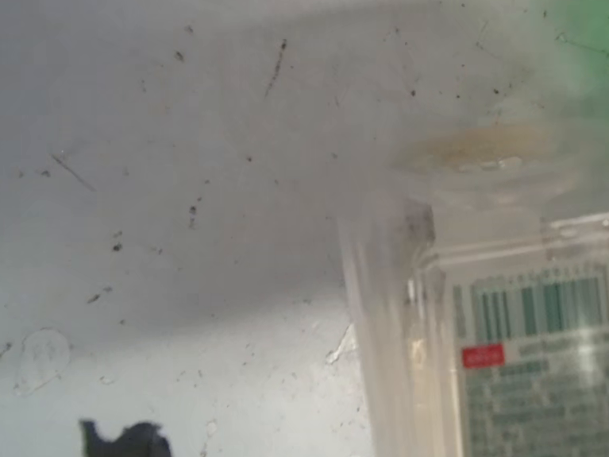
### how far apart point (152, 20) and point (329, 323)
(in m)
0.081 metres

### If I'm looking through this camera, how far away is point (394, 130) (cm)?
12.8 centimetres

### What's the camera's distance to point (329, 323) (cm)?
14.5 centimetres

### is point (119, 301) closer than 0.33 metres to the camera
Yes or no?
Yes

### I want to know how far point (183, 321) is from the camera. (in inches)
6.0 inches

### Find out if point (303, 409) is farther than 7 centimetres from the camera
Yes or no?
Yes

